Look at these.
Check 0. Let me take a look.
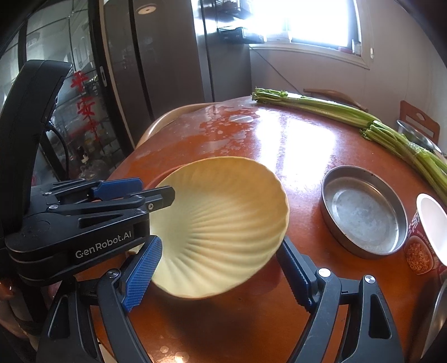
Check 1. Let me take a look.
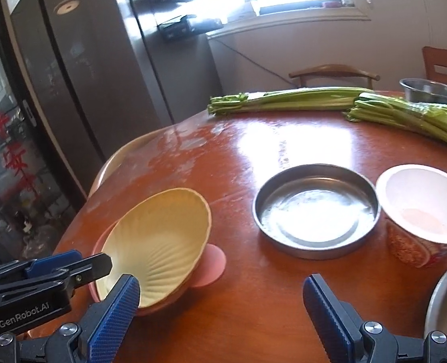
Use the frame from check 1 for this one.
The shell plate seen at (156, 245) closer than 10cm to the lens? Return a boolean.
False
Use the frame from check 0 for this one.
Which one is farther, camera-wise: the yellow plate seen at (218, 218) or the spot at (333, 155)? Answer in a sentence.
Of the yellow plate seen at (218, 218) and the spot at (333, 155), the more distant from the viewpoint is the spot at (333, 155).
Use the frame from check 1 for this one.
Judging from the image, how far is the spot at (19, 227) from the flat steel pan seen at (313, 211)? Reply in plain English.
Straight-line distance, the spot at (19, 227) to the flat steel pan seen at (313, 211): 154.9cm.
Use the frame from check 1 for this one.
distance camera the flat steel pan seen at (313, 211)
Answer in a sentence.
Looking through the camera, the flat steel pan seen at (313, 211) is about 26.1cm away.
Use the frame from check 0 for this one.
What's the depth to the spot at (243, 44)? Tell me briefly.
The spot at (243, 44) appears at a camera distance of 86.9cm.
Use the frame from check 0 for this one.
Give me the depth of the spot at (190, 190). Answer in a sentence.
Looking through the camera, the spot at (190, 190) is about 18.3cm away.
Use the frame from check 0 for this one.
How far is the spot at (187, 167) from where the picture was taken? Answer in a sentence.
The distance between the lens and the spot at (187, 167) is 19.1cm.
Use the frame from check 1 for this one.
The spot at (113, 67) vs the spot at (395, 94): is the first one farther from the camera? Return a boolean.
True
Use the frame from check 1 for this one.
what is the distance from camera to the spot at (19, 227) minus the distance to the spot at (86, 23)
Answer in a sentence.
The extra depth of the spot at (19, 227) over the spot at (86, 23) is 30.7cm.
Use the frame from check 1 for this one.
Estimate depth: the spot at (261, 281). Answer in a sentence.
Seen from the camera, the spot at (261, 281) lies at a depth of 20.4cm.
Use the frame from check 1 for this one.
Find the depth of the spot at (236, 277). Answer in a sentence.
The z-distance from the camera to the spot at (236, 277) is 21.6cm.
